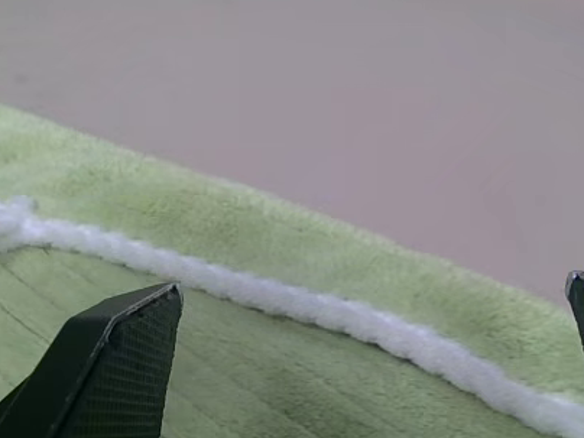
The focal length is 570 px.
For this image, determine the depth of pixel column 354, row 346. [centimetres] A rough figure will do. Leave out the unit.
15
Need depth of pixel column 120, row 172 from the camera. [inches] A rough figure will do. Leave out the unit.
8
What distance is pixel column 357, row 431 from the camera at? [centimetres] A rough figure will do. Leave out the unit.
13
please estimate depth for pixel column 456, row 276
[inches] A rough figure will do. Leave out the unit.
6
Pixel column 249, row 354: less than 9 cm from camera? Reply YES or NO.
NO
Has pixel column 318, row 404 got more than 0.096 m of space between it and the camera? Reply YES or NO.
YES
